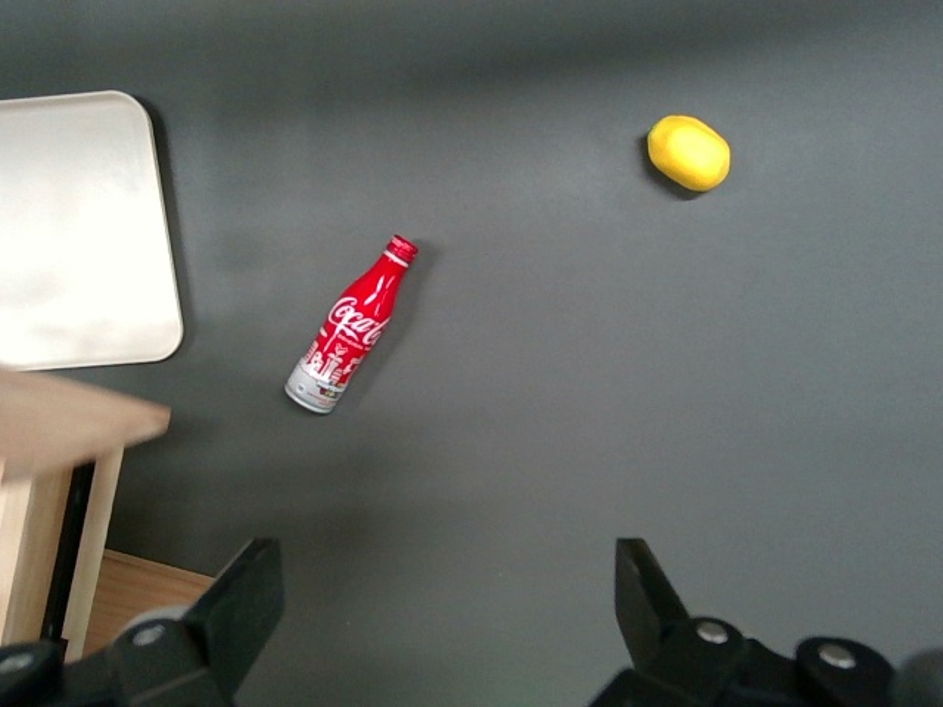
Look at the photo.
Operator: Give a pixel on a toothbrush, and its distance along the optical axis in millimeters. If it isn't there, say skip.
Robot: skip
